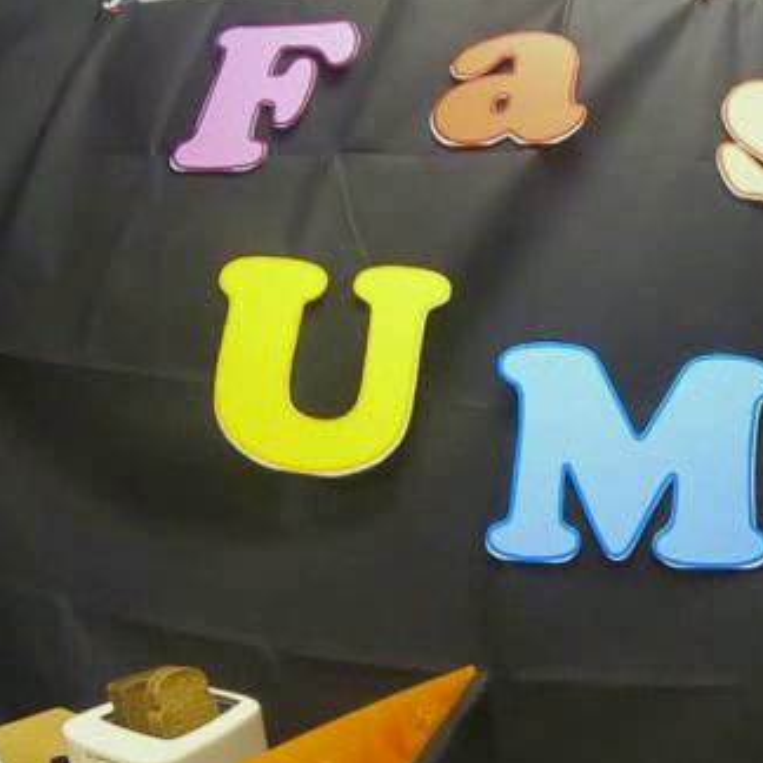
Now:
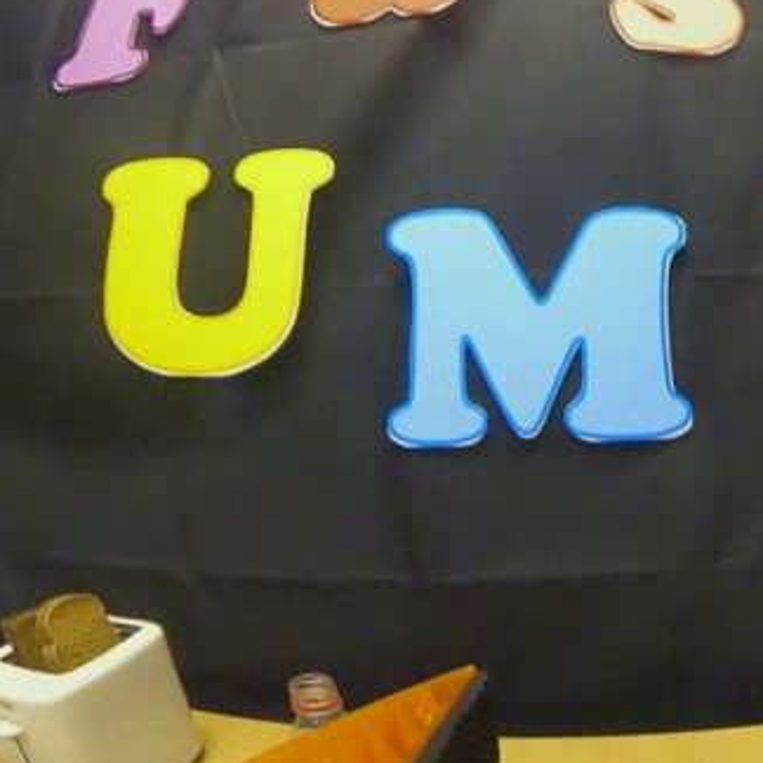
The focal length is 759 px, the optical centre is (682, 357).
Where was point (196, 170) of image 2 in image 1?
[315, 275]
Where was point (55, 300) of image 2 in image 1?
[163, 379]
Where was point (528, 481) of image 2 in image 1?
[613, 598]
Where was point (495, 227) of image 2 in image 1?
[601, 364]
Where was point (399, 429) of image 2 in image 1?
[496, 543]
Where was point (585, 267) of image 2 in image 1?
[682, 408]
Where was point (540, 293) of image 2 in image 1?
[638, 429]
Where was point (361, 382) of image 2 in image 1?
[462, 495]
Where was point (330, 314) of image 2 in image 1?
[437, 428]
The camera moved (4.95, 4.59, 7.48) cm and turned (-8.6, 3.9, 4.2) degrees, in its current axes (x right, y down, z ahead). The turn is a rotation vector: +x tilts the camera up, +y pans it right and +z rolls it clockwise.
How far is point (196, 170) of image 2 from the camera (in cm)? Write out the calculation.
Match in image 1: (315, 275)
Lens distortion: too large to triangulate
Depth by eye ~ 78.8 cm
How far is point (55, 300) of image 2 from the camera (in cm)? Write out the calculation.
Match in image 1: (163, 379)
Lens distortion: too large to triangulate
Depth by eye ~ 72.8 cm
